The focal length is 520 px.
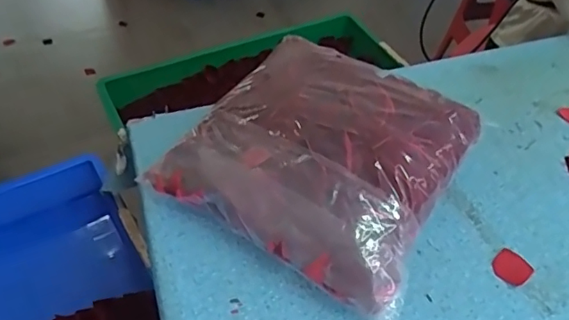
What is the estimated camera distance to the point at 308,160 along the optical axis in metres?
0.47

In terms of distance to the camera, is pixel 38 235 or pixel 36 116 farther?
pixel 36 116

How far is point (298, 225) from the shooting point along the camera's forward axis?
1.499ft

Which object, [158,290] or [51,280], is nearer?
[158,290]

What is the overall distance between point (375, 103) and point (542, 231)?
213mm

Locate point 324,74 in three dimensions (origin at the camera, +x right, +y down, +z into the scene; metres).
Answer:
(0.042, -0.089, 0.542)

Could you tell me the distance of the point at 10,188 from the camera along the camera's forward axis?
2.453ft

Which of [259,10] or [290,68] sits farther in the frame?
[259,10]

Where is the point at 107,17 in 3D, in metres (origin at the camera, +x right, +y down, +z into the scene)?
(-0.695, -0.561, 2.049)

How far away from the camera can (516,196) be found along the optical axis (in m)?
0.56

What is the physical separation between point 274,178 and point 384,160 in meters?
0.10

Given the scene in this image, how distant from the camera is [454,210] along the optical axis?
0.54 meters

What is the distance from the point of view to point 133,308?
651 mm

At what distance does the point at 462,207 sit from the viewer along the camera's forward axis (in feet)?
1.79

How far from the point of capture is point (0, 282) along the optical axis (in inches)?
31.15

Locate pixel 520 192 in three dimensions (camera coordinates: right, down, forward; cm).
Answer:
(25.3, 3.5, 56.2)

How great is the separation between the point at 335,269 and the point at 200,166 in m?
0.16

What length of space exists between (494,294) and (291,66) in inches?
11.80

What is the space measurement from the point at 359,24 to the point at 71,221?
69.8 centimetres

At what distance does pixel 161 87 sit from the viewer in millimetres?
1012

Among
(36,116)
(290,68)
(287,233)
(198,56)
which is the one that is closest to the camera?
(287,233)

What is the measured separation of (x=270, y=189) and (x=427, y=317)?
0.18m

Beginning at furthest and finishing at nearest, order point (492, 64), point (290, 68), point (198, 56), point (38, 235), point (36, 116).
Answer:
1. point (36, 116)
2. point (198, 56)
3. point (38, 235)
4. point (492, 64)
5. point (290, 68)
